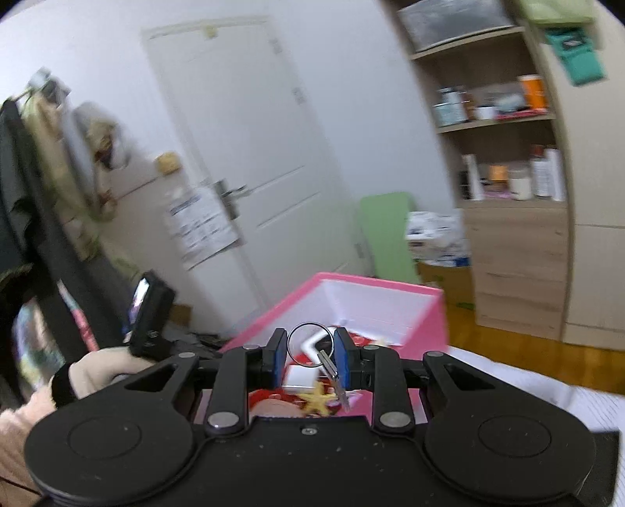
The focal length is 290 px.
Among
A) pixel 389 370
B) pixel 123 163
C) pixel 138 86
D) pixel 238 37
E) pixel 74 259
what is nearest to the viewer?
pixel 389 370

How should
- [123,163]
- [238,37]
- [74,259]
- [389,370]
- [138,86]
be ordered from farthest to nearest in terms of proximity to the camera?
[238,37] > [138,86] > [123,163] > [74,259] > [389,370]

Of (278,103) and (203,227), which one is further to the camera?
(278,103)

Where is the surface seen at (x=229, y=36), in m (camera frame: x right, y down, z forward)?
(-0.445, -1.328, 1.201)

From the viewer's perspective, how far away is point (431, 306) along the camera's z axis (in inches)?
11.05

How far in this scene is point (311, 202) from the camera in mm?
1657

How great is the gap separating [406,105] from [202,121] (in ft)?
3.290

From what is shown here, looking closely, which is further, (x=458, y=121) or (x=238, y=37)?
(x=238, y=37)

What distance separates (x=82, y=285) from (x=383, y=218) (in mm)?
1579

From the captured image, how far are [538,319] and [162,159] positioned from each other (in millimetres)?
1784

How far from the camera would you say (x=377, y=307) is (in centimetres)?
38.8

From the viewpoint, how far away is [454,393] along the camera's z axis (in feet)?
0.204

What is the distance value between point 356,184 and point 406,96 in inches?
26.52

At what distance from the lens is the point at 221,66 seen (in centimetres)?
121.1

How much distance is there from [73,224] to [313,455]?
959 mm

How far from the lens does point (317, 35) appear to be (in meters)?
1.236

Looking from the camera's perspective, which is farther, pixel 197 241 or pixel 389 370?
pixel 197 241

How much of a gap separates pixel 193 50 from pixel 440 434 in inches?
66.69

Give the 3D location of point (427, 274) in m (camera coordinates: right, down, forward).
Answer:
(0.647, 0.026, 1.472)

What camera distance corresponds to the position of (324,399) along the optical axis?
339 millimetres

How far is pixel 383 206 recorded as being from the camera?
1.681 metres

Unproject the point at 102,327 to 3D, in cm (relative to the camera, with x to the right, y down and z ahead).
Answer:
(-51.2, 14.5, 58.0)

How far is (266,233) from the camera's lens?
4.863ft
